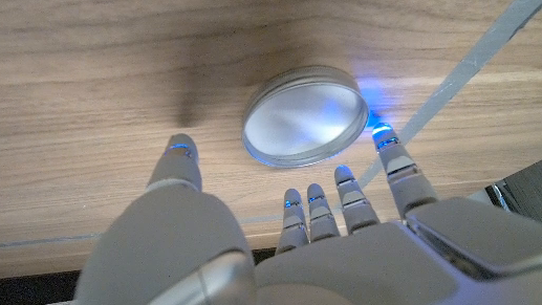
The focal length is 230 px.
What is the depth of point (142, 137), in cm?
16.7
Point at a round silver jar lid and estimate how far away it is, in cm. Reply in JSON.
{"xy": [304, 115], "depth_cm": 15.8}
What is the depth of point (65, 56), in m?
0.11
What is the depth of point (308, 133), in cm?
17.8
